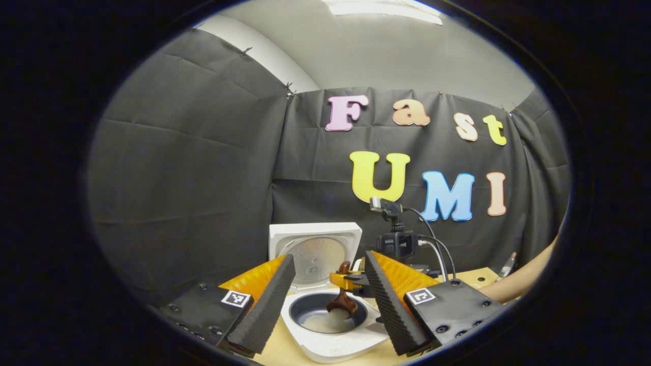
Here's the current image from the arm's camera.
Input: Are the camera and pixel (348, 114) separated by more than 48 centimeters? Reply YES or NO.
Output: YES
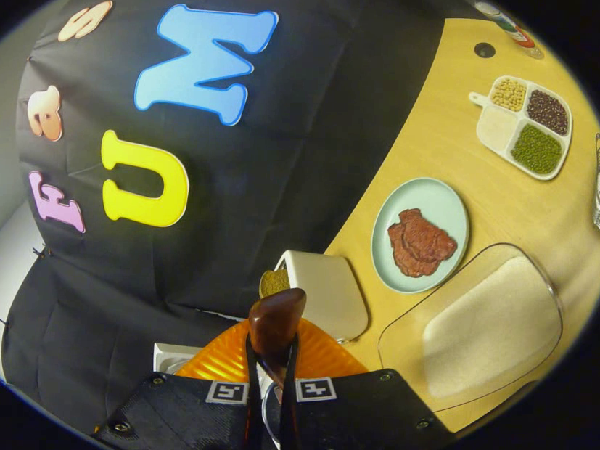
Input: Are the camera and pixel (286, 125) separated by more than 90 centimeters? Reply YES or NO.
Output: NO
